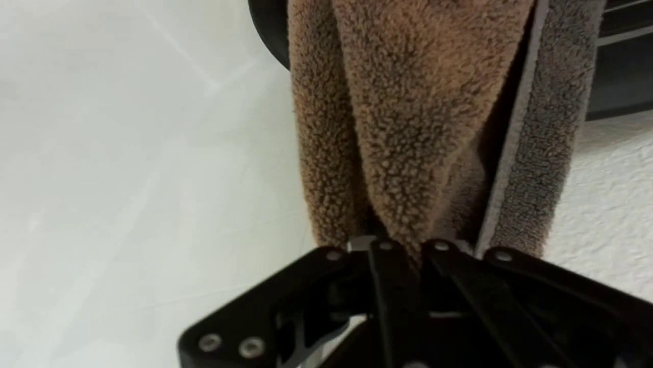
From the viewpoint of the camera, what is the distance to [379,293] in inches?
3.77

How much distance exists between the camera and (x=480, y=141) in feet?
0.525

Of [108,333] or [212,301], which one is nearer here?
[212,301]

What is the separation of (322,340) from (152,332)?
1.954 ft

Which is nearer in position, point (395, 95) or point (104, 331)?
point (395, 95)

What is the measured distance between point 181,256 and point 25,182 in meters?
0.425

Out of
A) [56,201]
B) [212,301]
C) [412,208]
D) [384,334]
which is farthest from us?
[56,201]

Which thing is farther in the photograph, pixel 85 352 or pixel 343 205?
pixel 85 352

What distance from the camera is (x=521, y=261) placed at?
0.384 ft

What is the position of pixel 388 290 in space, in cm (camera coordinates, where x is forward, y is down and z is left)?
(9.6, 2.7, -1.6)

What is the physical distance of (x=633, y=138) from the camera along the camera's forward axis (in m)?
0.337

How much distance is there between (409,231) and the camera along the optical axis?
5.52 inches

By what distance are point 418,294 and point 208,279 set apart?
0.566m

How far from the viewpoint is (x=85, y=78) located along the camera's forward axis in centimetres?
97.4

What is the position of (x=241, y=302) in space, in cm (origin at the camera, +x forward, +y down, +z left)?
(9.8, 3.0, 2.2)

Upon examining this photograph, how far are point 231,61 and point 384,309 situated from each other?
124.4 cm

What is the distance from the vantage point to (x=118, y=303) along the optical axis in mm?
720

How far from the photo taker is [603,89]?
0.268 m

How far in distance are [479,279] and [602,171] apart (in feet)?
1.041

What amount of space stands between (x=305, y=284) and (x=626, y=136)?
37.5 centimetres

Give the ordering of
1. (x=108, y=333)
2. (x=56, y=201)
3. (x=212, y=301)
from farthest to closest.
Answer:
(x=56, y=201)
(x=108, y=333)
(x=212, y=301)

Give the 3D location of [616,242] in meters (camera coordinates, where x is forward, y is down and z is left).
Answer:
(0.303, 0.046, -0.234)

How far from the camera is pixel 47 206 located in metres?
0.824
